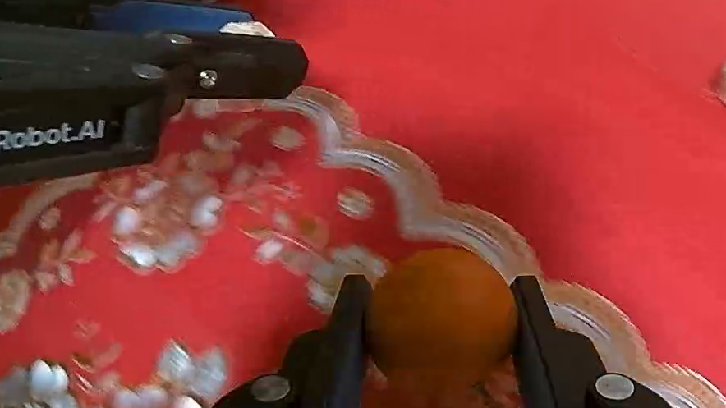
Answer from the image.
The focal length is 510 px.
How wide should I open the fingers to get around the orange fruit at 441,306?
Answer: That'd be about 32 millimeters.
